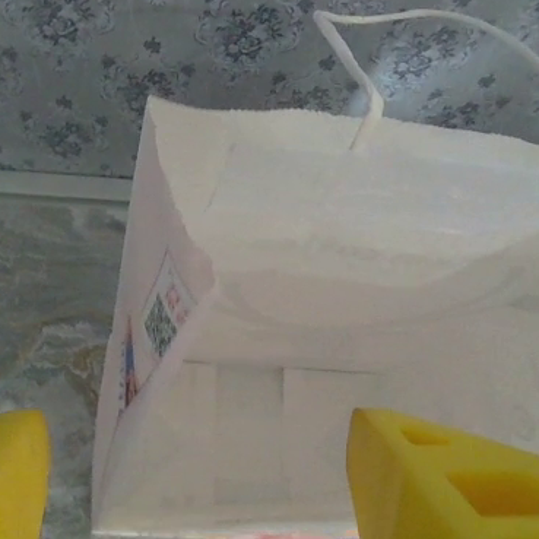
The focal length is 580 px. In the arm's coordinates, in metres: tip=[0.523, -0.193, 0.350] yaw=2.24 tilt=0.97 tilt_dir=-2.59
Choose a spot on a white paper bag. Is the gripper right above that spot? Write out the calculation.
White paper bag: at (275, 262)
Going straight down, the gripper lands at: (112, 521)
Error right in the picture ~ 0.052 m
Error up in the picture ~ 0.090 m
Picture right, in the arm's axes = (cos(yaw), sin(yaw)) = (cos(2.24), sin(2.24)) = (-0.620, 0.784)
Picture up, in the arm's axes = (-sin(yaw), cos(yaw)) = (-0.784, -0.620)
Move = error right * picture right + error up * picture up = 0.052 * (-0.620, 0.784) + 0.090 * (-0.784, -0.620) = (-0.103, -0.015) m
New position = tip + move = (0.523, -0.193) + (-0.103, -0.015) = (0.420, -0.208) m
Distance to move = sqrt((-0.103)**2 + (-0.015)**2) = 0.104 m
Lined up (within 0.02 m)? 0.104 >= 0.02, so no
